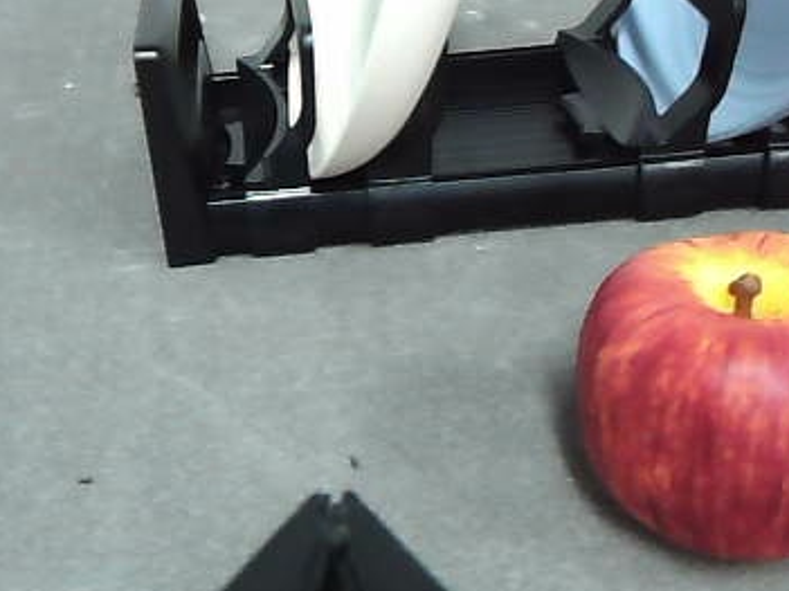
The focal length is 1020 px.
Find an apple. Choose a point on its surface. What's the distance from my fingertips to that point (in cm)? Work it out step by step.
Where the fingertips would meet: at (339, 565), depth ≈ 12.3 cm
Apple: at (751, 365), depth ≈ 21.1 cm
Forward = object depth − fingertip depth = 21.1 − 12.3 = 8.8 cm
Right of the fingertips ≈ 8.5 cm
Down from the fingertips ≈ -2.0 cm
Straight-line distance = √(forward² + right² + down²) = √(8.8² + 8.5² + (-2.0)²) = 12.4 cm
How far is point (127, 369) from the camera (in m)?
0.311
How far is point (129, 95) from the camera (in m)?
0.460
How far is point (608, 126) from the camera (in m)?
0.377
